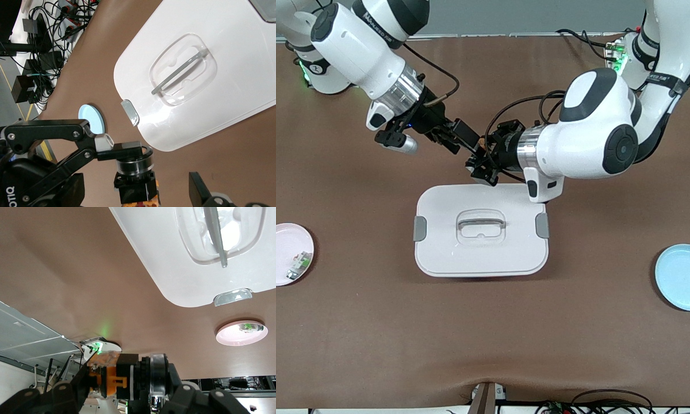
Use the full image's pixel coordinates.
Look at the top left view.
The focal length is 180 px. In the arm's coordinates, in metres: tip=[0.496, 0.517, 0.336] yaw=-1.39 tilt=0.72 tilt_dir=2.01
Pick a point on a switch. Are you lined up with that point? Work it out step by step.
Switch: at (138, 188)
Going straight down, the gripper lands at: (210, 122)
Offset right in the image ≈ -0.017 m
Offset up in the image ≈ -0.037 m
Image right, in the arm's axes = (cos(yaw), sin(yaw)) = (cos(-1.39), sin(-1.39)) = (0.180, -0.984)
Image up, in the arm's axes = (-sin(yaw), cos(yaw)) = (0.984, 0.180)
Move = offset right * image right + offset up * image up = -0.017 * (0.180, -0.984) + (-0.037) * (0.984, 0.180) = (-0.039, 0.010) m
New position = tip + move = (0.496, 0.517) + (-0.039, 0.010) = (0.457, 0.527) m
Distance to move = sqrt((-0.039)^2 + 0.010^2) = 0.040 m
Lined up (within 0.02 m)? 0.040 >= 0.02, so no
